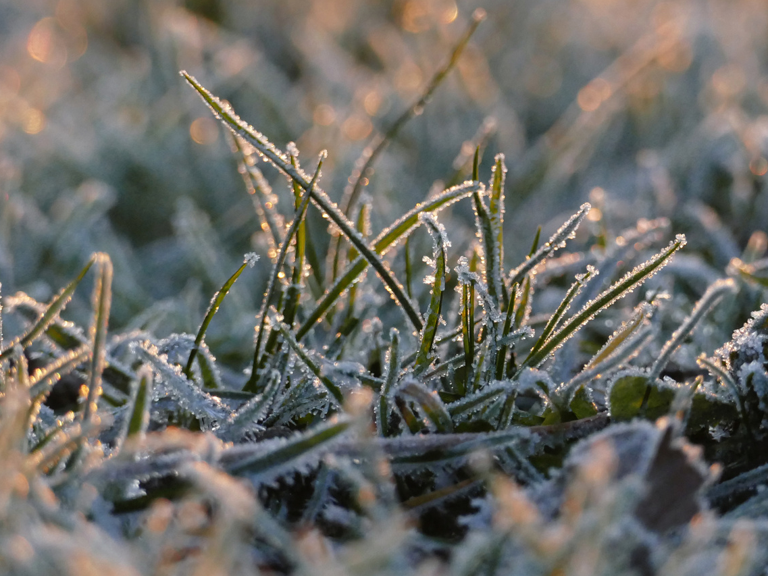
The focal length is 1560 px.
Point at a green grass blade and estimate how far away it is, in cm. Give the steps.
Position in the image: (315, 196)
Edge pixels: (184, 73), (423, 323)
Apparent size = sqrt((423 - 184)^2 + (323 - 73)^2) = 346 px
Real size: about 6.0 cm
Depth = focal length * real size / apparent size = 1560 * 6.0 / 346 = 27.1 cm
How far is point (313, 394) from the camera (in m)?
0.28
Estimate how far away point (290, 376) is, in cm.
28.2
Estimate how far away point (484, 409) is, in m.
0.27
